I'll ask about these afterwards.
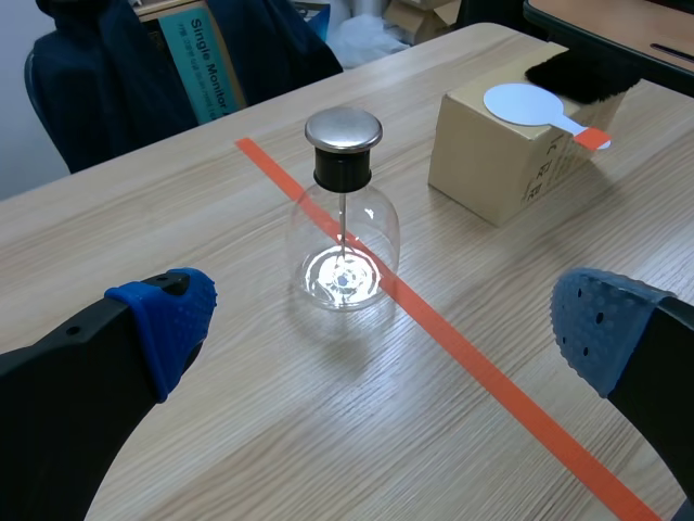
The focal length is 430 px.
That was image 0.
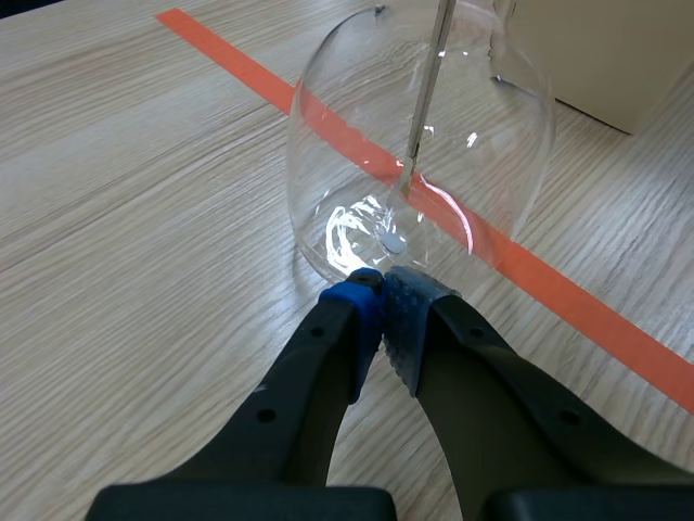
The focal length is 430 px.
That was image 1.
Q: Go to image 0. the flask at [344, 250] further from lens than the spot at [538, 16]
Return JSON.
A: {"value": false}
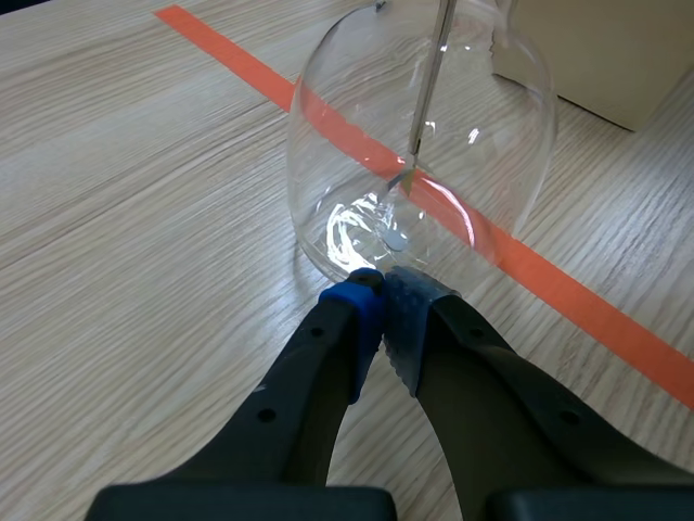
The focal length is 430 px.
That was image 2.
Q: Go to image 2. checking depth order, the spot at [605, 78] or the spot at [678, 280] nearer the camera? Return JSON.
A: {"value": "spot at [678, 280]"}
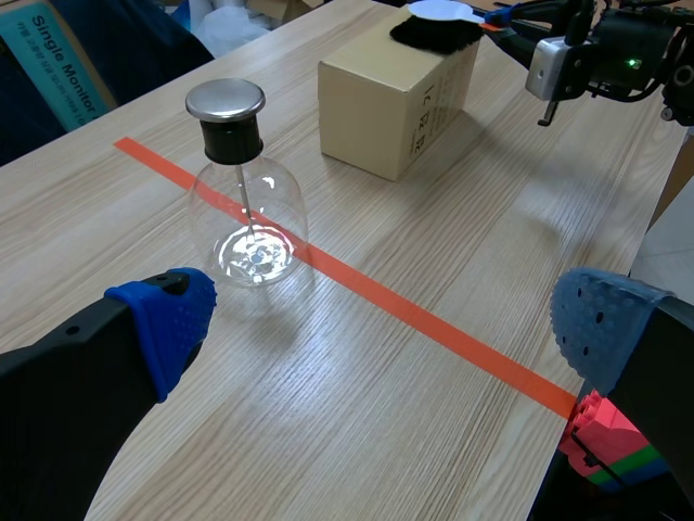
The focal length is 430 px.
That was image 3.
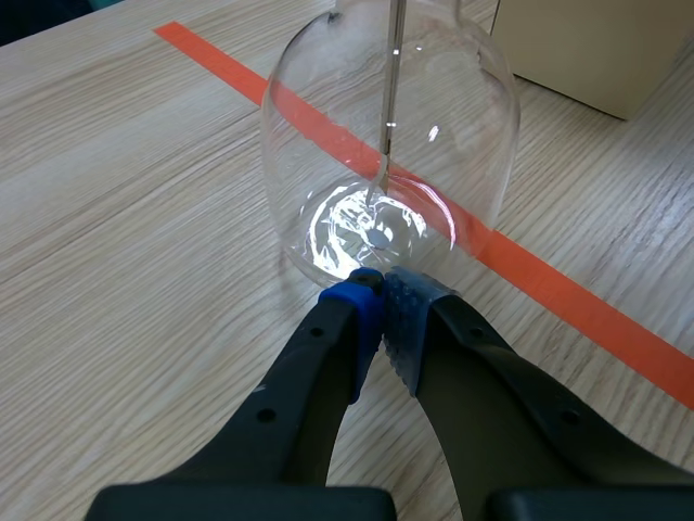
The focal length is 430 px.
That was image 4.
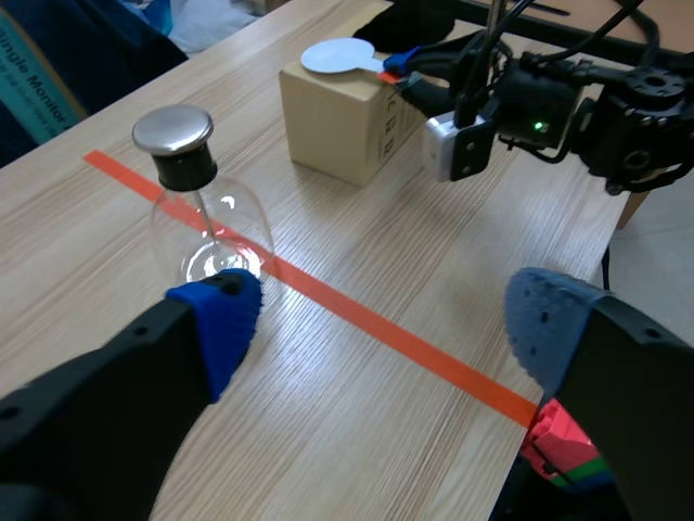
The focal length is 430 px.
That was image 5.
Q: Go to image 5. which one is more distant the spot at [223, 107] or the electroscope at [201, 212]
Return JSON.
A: {"value": "spot at [223, 107]"}
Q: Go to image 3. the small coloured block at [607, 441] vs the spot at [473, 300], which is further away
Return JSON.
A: {"value": "spot at [473, 300]"}
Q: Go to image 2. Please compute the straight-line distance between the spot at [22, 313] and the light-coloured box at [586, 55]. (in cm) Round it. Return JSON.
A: {"value_cm": 30}
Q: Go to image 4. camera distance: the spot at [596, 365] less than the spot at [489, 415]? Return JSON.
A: {"value": false}
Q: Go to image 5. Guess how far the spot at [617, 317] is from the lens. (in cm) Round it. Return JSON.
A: {"value_cm": 9}
